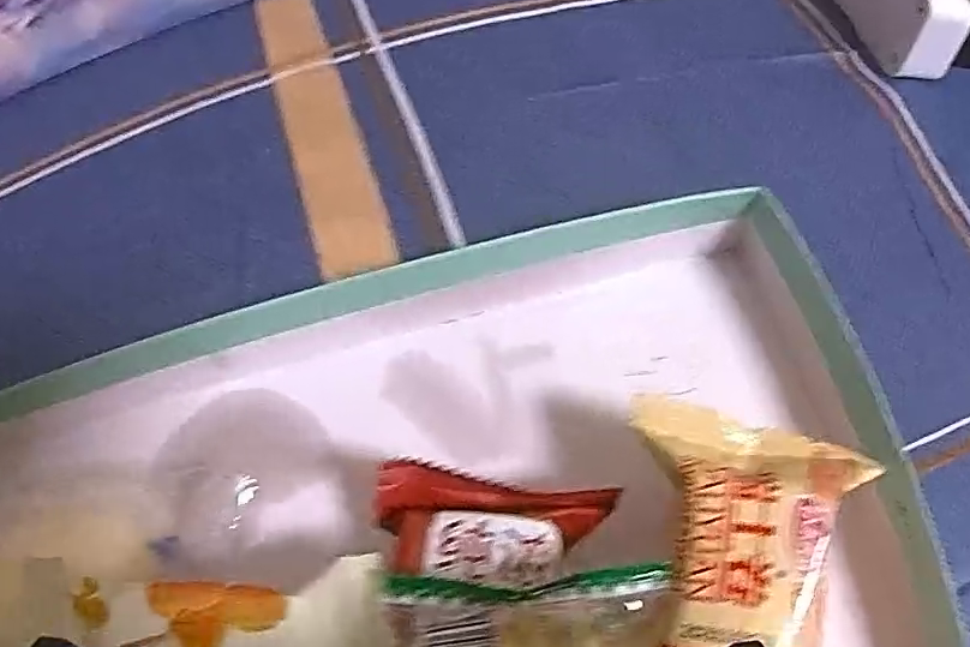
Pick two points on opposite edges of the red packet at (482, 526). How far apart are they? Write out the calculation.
True size ≈ 5.1 cm
Edges: (374, 512), (578, 540)
Size in pixels = sqrt((578 - 374)^2 + (540 - 512)^2) = 206 px
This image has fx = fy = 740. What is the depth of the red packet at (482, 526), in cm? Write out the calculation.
Distance = focal length * true size / size in pixels = 740 * 5.1 / 206 = 18.3 cm
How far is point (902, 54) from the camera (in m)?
0.229
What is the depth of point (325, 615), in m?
0.156
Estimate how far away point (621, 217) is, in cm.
19.9
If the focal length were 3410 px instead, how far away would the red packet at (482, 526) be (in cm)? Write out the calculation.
Distance = focal length * true size / size in pixels = 3410 * 5.1 / 206 = 84.4 cm
